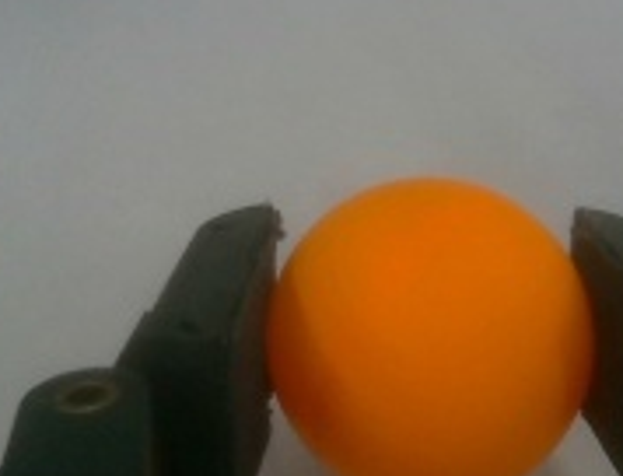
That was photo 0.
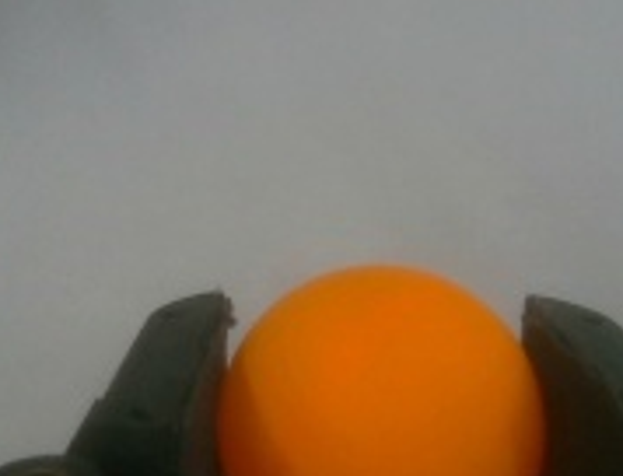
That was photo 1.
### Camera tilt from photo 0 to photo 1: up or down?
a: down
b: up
b

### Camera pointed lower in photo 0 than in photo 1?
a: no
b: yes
b

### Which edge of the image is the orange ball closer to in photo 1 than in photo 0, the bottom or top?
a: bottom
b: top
a

